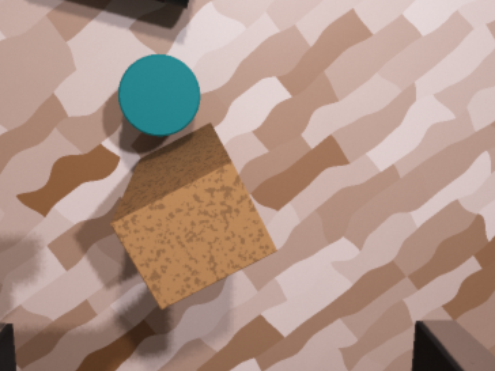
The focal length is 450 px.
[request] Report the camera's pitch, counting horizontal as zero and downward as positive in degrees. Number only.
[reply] 73
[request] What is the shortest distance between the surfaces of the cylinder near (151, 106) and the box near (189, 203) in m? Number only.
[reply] 0.012
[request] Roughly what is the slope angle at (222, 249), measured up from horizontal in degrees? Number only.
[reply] 0
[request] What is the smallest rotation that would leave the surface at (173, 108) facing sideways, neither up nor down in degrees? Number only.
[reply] 90
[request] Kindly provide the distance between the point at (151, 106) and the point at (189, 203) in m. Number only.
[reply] 0.098
